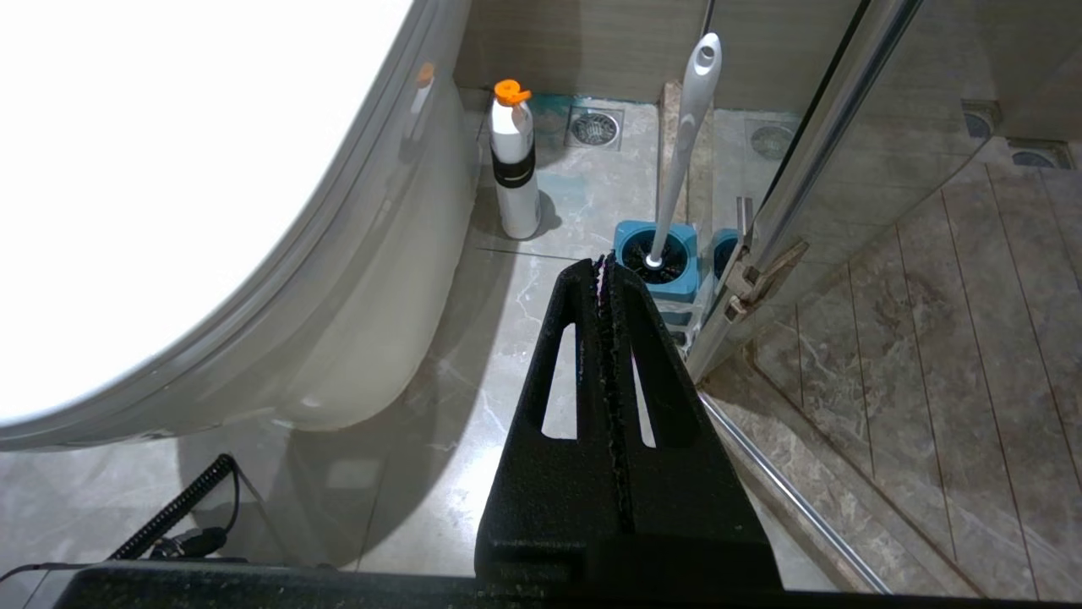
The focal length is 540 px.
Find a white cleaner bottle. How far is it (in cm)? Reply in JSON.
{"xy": [509, 117], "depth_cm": 63.7}
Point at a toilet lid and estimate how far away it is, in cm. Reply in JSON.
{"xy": [178, 104], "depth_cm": 41.7}
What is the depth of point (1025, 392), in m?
0.683
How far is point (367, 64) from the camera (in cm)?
41.8
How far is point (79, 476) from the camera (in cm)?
71.3
